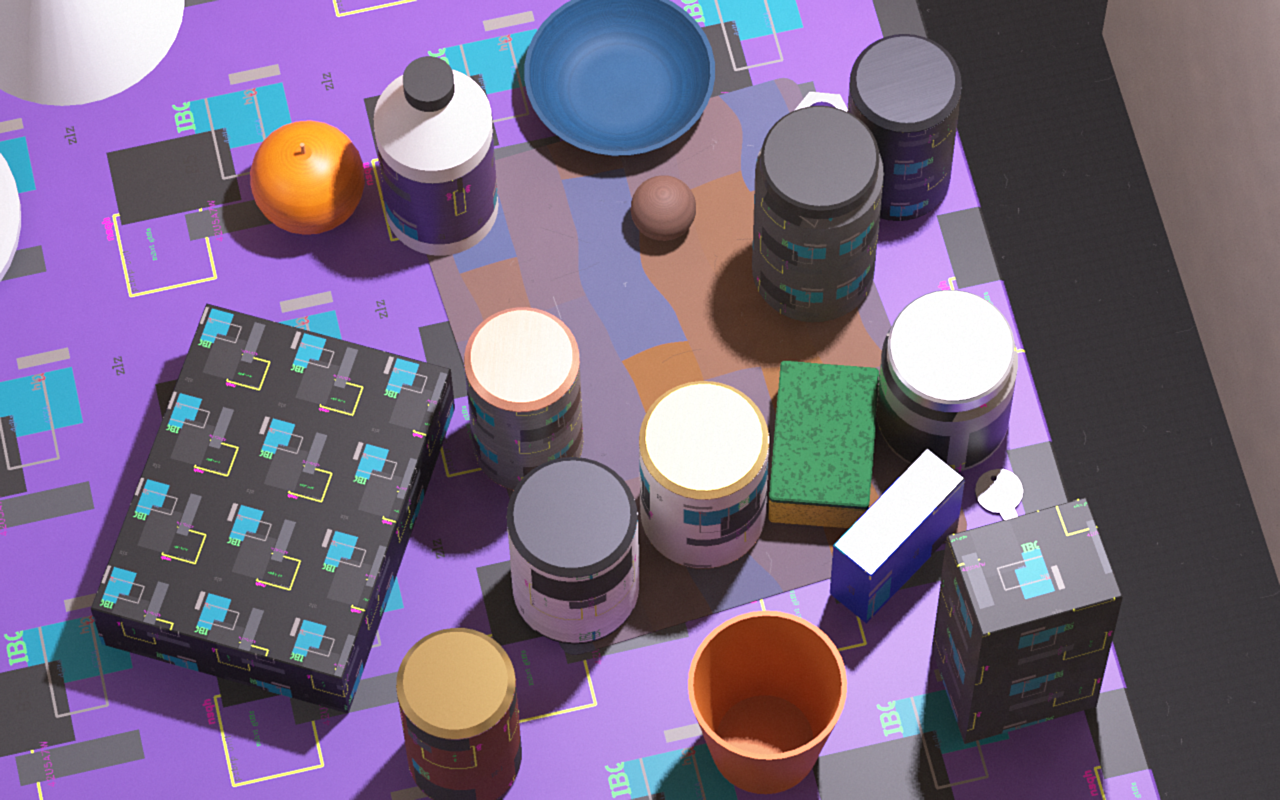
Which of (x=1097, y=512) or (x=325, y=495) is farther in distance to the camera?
(x=1097, y=512)

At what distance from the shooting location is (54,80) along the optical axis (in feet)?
7.958

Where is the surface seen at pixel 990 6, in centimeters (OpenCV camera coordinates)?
(29.2, -32.7, 369.6)

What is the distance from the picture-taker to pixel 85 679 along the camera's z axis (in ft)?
8.490

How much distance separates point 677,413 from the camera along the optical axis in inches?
99.76

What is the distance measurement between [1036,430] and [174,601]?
1.716ft

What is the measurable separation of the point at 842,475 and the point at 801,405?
5.1 cm

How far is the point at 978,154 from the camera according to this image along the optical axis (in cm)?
363.8

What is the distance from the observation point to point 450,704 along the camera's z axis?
244.9cm

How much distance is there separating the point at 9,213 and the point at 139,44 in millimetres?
298

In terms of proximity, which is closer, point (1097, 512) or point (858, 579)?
point (858, 579)

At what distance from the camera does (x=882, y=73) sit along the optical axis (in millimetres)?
2614

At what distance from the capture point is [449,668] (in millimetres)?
2458

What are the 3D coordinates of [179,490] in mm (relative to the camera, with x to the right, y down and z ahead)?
(-267, 52, 2576)

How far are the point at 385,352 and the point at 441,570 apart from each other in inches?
5.22

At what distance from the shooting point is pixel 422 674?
245.7 cm

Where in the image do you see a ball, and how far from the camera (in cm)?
[663, 208], 267.1 cm
